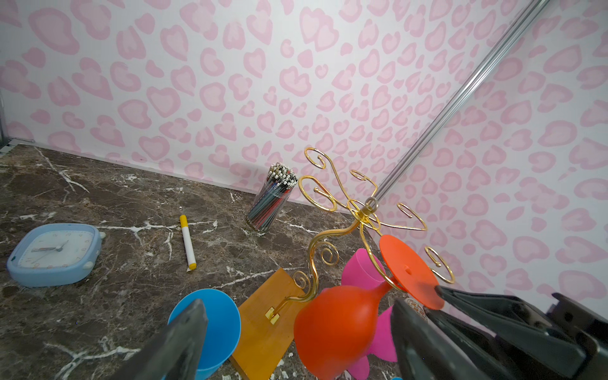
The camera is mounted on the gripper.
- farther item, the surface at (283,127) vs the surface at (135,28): surface at (283,127)
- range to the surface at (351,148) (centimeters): 82.2
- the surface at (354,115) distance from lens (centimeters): 73.9
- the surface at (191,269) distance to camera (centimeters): 45.4
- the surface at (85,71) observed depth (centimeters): 46.3
